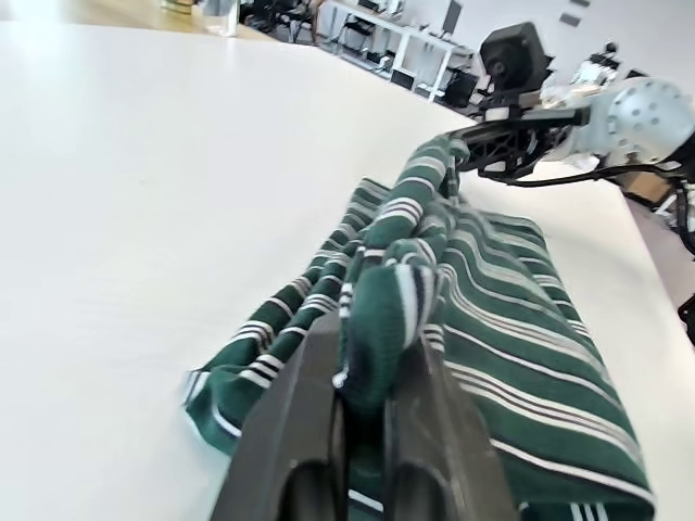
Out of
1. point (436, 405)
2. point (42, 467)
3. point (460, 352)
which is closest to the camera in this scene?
point (436, 405)

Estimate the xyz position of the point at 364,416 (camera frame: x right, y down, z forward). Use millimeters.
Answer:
(2, 27, 66)

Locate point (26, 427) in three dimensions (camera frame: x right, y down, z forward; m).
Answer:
(-0.109, 0.047, 0.106)

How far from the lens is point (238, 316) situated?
16.1cm

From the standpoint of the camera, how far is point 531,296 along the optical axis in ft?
0.624

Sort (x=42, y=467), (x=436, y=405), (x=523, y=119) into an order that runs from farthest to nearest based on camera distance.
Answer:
(x=523, y=119) > (x=42, y=467) > (x=436, y=405)

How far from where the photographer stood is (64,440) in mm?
107

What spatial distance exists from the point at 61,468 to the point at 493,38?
0.388 m

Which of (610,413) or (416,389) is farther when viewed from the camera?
(610,413)

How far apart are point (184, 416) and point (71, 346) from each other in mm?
54

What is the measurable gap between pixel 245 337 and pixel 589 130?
347mm

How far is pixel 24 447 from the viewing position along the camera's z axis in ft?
0.336

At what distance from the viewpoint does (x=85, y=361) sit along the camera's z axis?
126 millimetres

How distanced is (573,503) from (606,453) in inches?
1.08

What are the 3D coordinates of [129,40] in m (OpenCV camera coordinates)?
(-0.282, -0.302, 0.406)

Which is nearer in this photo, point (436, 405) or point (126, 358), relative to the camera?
point (436, 405)

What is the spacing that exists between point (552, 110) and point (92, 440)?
384 mm

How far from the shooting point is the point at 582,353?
0.159 m

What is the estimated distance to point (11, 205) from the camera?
0.168 m

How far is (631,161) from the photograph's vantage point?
30.7 cm

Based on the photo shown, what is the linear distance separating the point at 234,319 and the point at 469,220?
201mm

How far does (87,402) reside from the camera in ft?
0.386

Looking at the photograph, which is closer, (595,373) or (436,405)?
(436,405)
